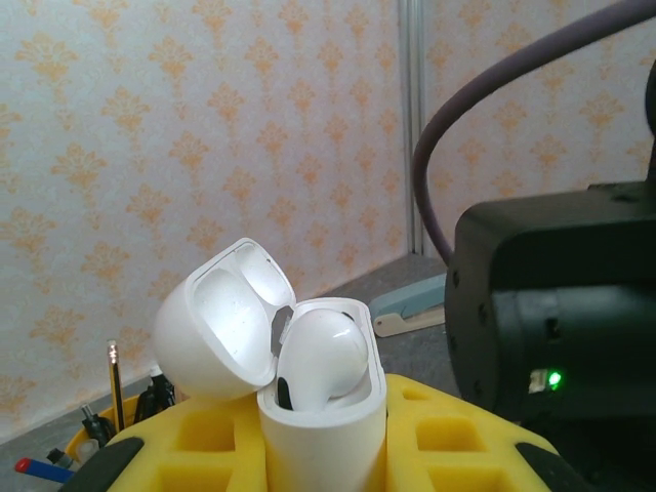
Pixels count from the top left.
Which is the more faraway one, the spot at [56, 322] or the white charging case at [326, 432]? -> The spot at [56, 322]
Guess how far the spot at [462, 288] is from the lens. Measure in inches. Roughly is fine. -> 5 inches
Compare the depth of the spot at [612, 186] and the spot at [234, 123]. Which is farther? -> The spot at [234, 123]
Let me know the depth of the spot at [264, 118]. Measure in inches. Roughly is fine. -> 25 inches
